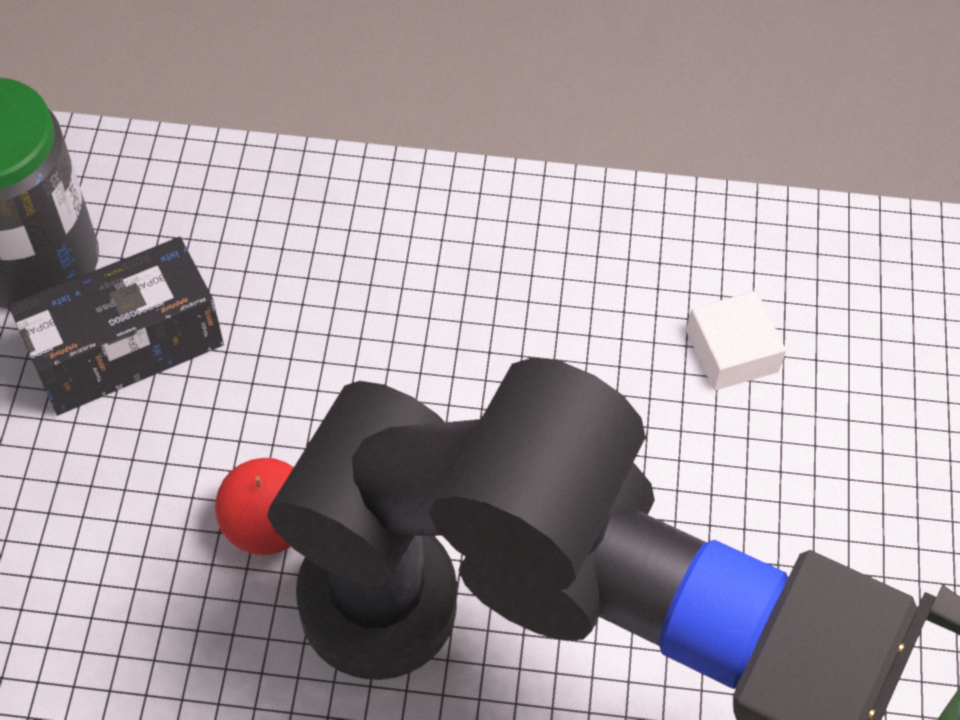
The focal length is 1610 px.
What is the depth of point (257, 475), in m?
0.973
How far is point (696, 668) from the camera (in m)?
0.777
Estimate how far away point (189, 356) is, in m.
1.073
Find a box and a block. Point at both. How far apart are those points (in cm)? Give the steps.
Box: pixel (118, 325), depth ≈ 102.2 cm
Block: pixel (735, 340), depth ≈ 105.7 cm
Offset across the image ≈ 39.7 cm
Depth offset = 105.7 - 102.2 = 3.5 cm
Distance = √(offset across the image² + depth offset²) = √(39.7² + 3.5²) = 39.9 cm
